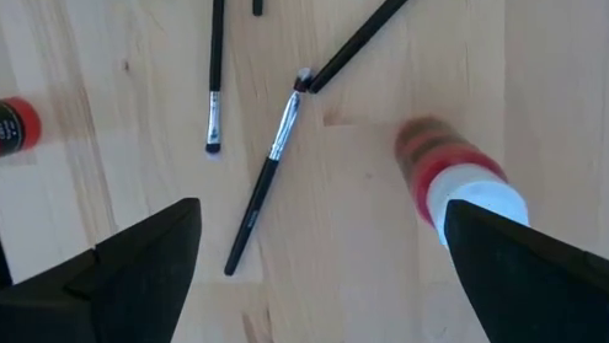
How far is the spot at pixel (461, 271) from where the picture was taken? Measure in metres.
Roughly 0.101 m.

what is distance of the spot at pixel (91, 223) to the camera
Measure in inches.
About 10.2 in from the camera.

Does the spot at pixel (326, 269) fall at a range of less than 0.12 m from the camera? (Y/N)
N

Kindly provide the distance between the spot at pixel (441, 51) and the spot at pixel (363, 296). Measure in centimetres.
15.0 cm or so.

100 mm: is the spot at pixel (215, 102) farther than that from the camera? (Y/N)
Y

